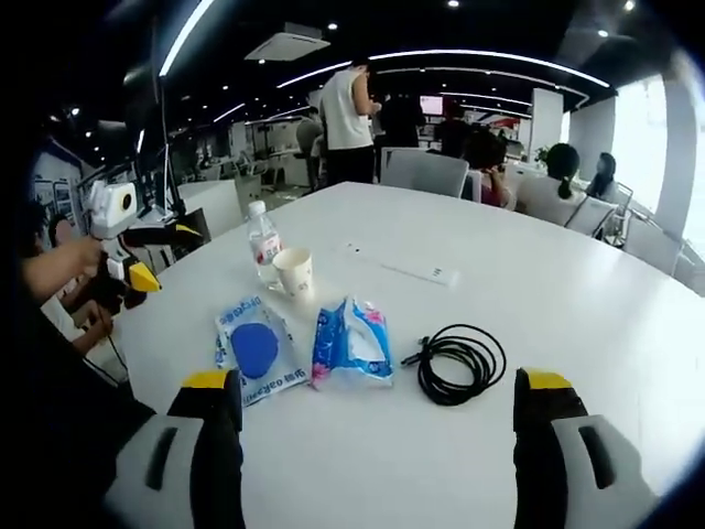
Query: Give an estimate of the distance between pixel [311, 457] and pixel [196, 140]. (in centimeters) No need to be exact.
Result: 615
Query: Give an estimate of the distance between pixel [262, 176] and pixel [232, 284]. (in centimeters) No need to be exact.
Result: 486
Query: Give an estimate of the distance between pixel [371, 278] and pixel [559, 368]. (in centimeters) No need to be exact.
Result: 41
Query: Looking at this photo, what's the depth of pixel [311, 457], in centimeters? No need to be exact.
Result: 20
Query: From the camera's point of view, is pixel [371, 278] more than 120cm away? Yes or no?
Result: no
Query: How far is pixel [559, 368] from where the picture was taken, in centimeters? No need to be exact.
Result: 26
